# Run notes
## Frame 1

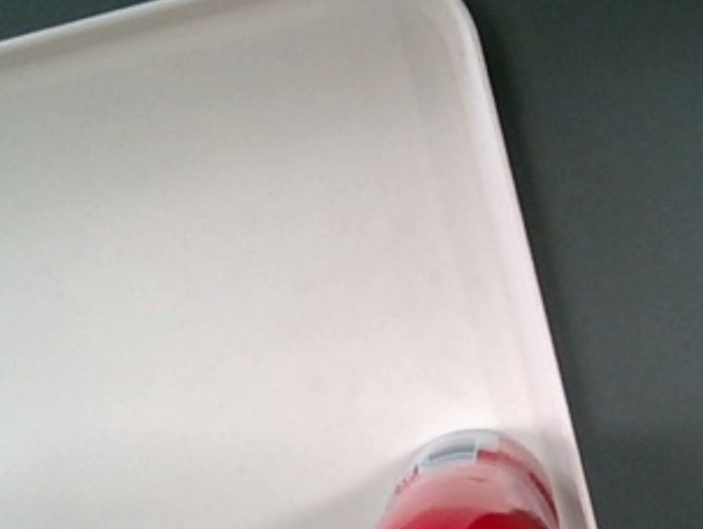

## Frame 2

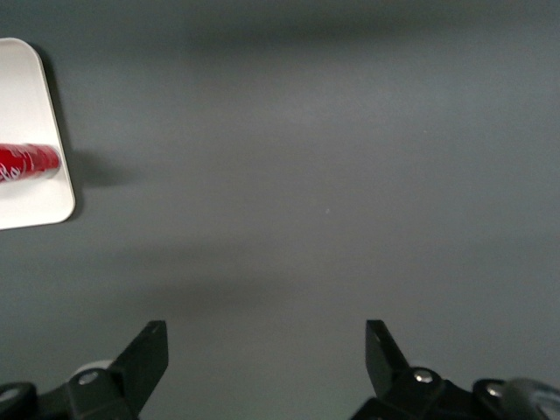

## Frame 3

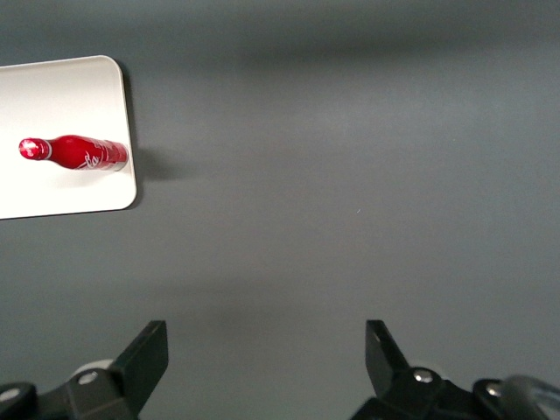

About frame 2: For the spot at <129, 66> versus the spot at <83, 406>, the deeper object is the spot at <129, 66>.
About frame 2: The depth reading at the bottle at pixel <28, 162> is 44.4 centimetres.
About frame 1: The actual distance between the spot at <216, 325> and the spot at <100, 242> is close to 4.5 centimetres.
